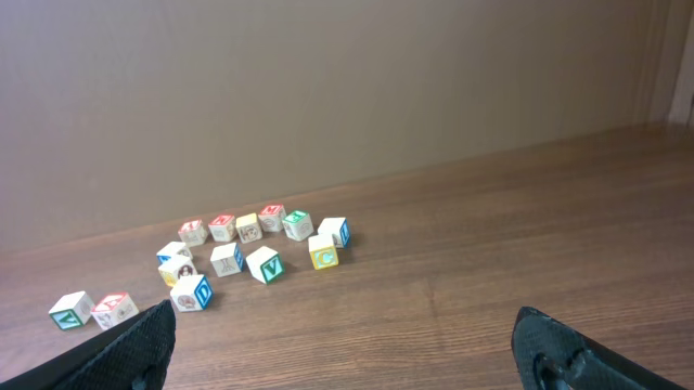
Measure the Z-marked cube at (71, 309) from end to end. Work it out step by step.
Actual span ≈ 4.3 cm
Opposite edges: (62, 298), (84, 324)
Span in the image = √((84 - 62)² + (324 - 298)²) = 34 px
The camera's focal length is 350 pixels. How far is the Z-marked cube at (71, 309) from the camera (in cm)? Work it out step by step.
Depth = focal length × actual span / span in the image = 350 × 4.3 / 34 = 44.3 cm
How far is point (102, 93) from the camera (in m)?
0.56
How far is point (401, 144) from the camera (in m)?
0.60
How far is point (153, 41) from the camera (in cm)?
52.5
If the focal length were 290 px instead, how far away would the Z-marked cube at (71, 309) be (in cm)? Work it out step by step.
Depth = focal length × actual span / span in the image = 290 × 4.3 / 34 = 36.7 cm
